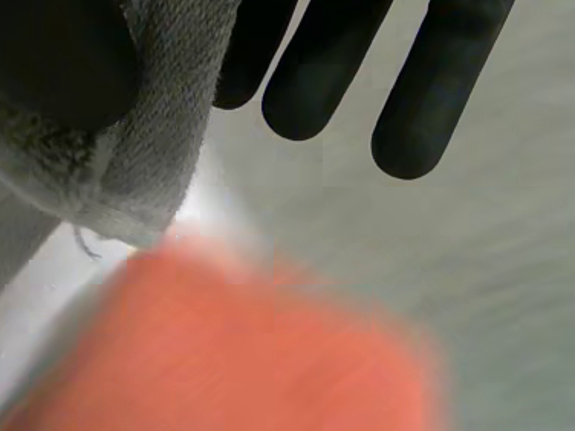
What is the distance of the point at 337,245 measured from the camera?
0.62 metres

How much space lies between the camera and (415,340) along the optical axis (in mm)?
645

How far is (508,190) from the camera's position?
22.71 inches

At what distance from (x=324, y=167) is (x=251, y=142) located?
3.00 inches

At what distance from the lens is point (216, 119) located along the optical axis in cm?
59.7

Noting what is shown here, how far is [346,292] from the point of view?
63.8 cm

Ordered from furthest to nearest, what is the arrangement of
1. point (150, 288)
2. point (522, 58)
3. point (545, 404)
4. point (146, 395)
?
point (545, 404)
point (522, 58)
point (150, 288)
point (146, 395)

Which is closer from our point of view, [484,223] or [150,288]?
[150,288]

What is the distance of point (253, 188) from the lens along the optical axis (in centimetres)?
61.5

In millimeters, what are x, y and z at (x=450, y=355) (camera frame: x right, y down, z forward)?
(162, 139, 645)

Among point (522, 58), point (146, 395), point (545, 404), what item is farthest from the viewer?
point (545, 404)

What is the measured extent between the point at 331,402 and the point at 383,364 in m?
0.06

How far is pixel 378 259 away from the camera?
24.40 inches

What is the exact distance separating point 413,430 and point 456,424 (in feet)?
1.27

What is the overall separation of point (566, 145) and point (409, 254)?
171 millimetres

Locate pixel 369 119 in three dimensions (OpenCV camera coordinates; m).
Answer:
(0.075, -0.090, 0.572)

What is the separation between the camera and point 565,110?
1.789 ft

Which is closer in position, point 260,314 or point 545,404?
point 260,314

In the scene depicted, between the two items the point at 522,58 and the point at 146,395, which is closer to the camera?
the point at 146,395

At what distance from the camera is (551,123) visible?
1.806ft

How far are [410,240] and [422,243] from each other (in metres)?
0.01

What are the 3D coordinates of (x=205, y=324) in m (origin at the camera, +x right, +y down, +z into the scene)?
(-0.039, 0.051, 0.286)

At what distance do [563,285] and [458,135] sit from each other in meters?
0.17
